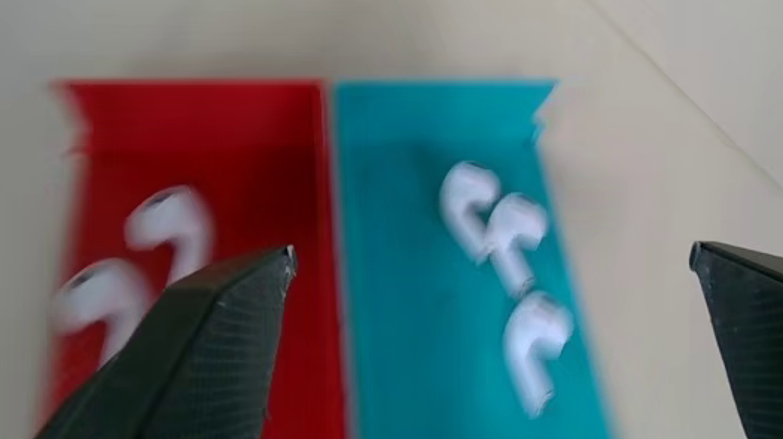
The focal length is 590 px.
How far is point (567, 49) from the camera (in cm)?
27.4
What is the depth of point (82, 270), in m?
0.170
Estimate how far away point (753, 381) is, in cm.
8.3
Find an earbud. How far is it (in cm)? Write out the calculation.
Position in the image: (539, 328)
Opposite edges: (518, 396), (548, 298)
Span in pixels = √((548 - 518)² + (396 - 298)²) = 102 px
Physical span ≈ 3.3 cm
Depth = focal length × physical span / span in pixels = 590 × 3.3 / 102 = 19.1 cm
